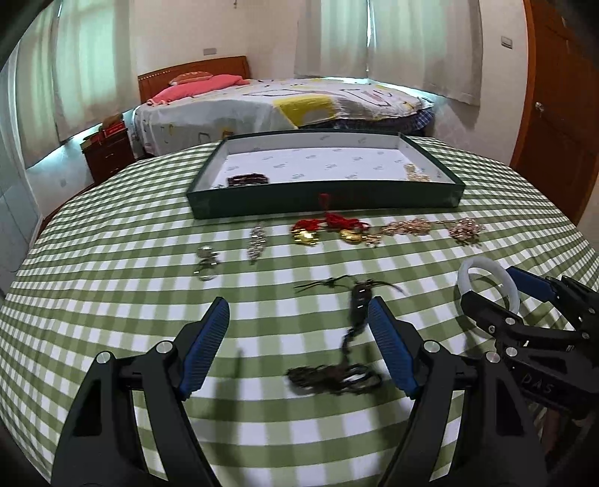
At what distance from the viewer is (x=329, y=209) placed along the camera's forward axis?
0.801 feet

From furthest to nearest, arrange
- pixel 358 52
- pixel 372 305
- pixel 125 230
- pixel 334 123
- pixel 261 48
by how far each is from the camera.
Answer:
pixel 261 48
pixel 358 52
pixel 334 123
pixel 125 230
pixel 372 305

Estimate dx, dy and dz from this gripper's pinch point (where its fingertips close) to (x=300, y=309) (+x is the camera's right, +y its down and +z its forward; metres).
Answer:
(0.001, 0.013, 0.026)

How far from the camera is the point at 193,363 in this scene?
0.222 feet

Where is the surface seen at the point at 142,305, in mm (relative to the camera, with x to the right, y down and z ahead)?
(-132, 53, 156)

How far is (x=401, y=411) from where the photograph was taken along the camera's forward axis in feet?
0.319

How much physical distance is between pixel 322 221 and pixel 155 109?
1.624m

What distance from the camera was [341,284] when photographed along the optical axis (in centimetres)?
17.2

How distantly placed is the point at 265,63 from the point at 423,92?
1.838 meters

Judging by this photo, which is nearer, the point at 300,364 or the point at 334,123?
the point at 300,364

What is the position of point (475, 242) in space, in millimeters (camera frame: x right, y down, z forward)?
(195, 0, 202)

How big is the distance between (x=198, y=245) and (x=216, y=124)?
653 millimetres

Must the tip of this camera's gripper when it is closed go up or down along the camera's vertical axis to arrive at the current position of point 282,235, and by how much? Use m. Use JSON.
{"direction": "up", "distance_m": 0.041}

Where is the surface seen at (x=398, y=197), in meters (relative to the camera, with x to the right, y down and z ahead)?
(0.110, -0.049, 0.237)

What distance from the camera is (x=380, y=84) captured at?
142.4 centimetres

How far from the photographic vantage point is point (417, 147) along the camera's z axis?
32.9 cm

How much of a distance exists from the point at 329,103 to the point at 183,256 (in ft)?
2.063

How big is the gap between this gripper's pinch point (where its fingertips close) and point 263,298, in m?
0.043

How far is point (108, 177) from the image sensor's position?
144.4 cm

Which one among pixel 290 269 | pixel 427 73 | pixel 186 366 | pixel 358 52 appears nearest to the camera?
pixel 186 366

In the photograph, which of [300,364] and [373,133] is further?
[373,133]

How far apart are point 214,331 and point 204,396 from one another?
0.059 m

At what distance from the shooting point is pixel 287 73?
1.992 metres

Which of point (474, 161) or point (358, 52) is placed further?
point (358, 52)

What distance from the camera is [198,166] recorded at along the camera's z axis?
367 millimetres

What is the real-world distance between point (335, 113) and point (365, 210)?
1.773ft

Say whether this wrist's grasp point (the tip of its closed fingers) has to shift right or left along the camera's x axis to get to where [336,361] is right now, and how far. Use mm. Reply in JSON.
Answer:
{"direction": "right", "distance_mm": 23}
